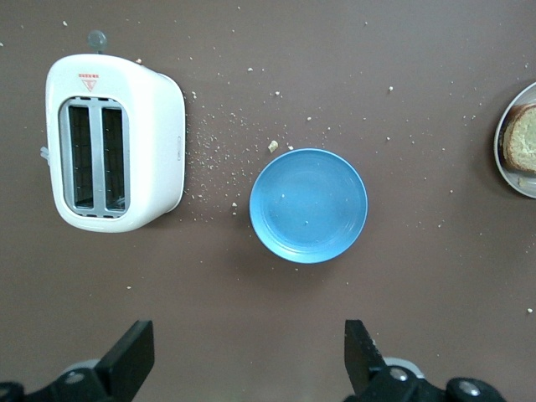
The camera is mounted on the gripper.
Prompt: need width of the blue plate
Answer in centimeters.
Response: 19.6 centimetres

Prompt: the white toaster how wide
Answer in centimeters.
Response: 18.4 centimetres

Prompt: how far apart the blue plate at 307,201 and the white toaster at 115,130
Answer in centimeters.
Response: 31.4 centimetres

